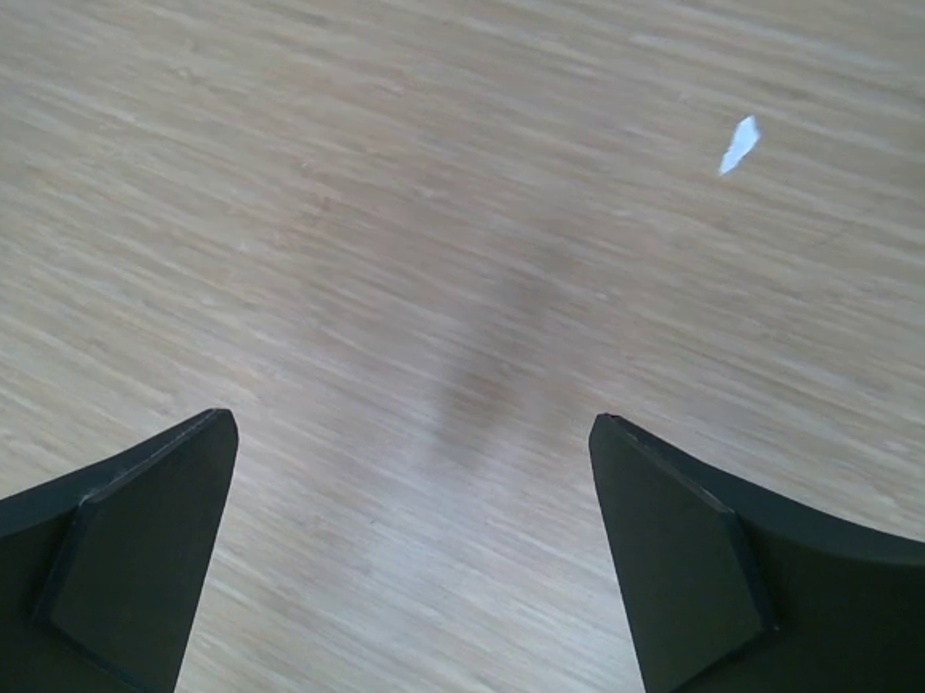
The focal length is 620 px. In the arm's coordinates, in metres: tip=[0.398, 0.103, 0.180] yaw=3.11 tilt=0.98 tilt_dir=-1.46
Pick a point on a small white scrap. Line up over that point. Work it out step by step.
Small white scrap: at (746, 134)
Going straight down, the gripper lands at: (482, 419)
Error right in the picture ≈ 0.126 m
Error up in the picture ≈ 0.134 m
Picture right, in the arm's axes = (cos(yaw), sin(yaw)) = (cos(3.11), sin(3.11)) = (-1.000, 0.032)
Picture up, in the arm's axes = (-sin(yaw), cos(yaw)) = (-0.032, -1.000)
Move = error right · picture right + error up · picture up = 0.126 · (-1.000, 0.032) + 0.134 · (-0.032, -1.000) = (-0.130, -0.130) m
New position = tip + move = (0.398, 0.103) + (-0.130, -0.130) = (0.268, -0.027) m
Distance to move = √((-0.130)² + (-0.130)²) = 0.184 m
Lined up to begin with (within 0.02 m)? 0.184 ≥ 0.02, so no
